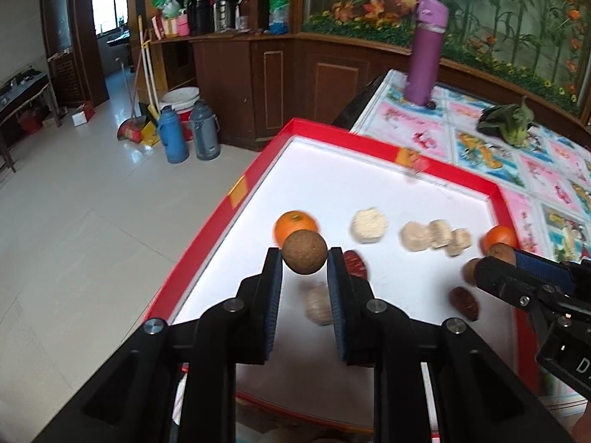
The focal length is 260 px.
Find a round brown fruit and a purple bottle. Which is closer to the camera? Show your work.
Round brown fruit: at (304, 251), depth: about 11.1 cm
Purple bottle: at (432, 13), depth: about 34.6 cm
Depths: 11.1 < 34.6
Closer: round brown fruit
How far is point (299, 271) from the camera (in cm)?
11.3
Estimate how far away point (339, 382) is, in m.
0.12
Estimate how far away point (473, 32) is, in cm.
92.2
